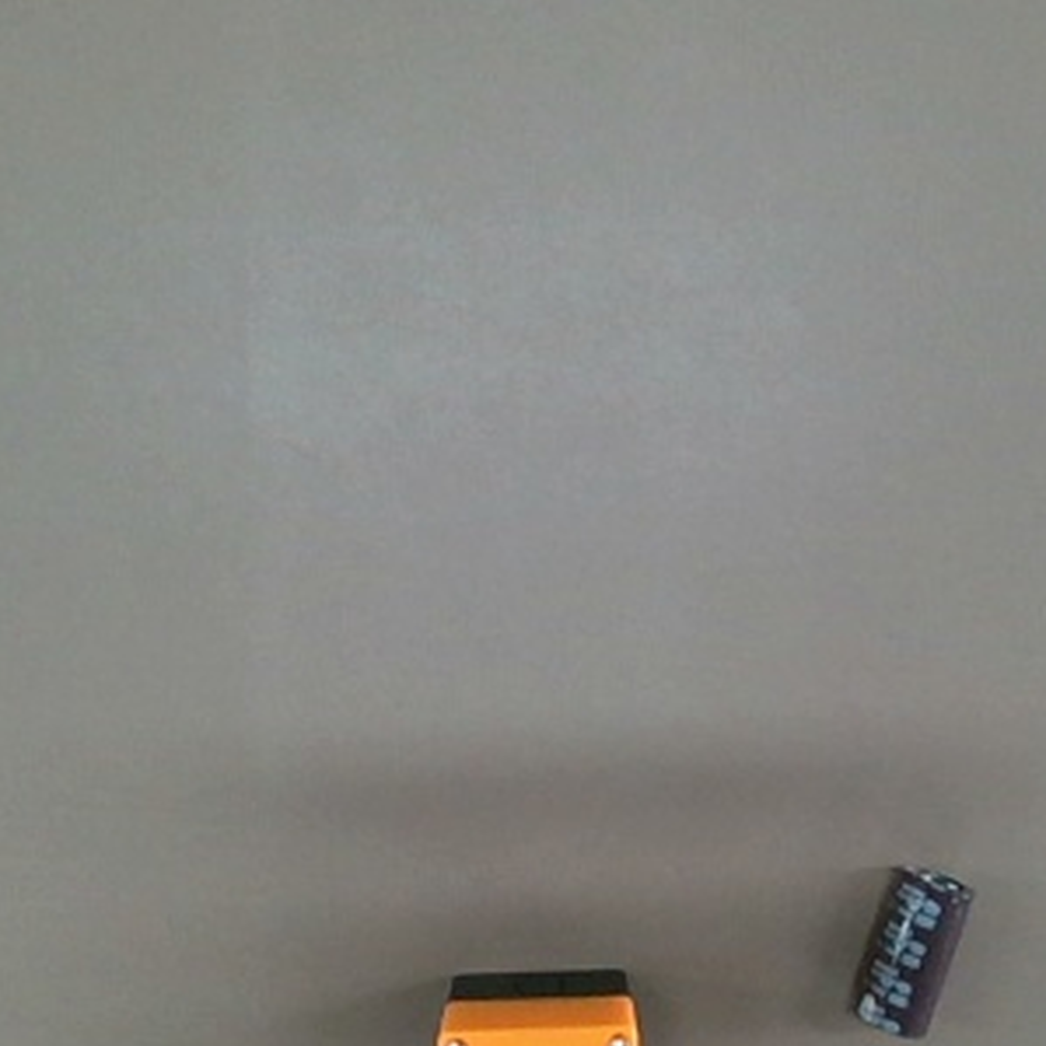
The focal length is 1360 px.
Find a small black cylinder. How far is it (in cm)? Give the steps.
Location: (925, 907)
Edges: (883, 1031), (936, 872)
Span in the image = sqrt((936 - 883)**2 + (1031 - 872)**2) = 168 px
Real span ~ 6.6 cm
Distance from the camera = focal length * real span / span in the image = 1360 * 6.6 / 168 = 53.4 cm
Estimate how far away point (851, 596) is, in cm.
52.7
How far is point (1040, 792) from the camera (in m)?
0.54
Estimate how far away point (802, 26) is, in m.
0.50
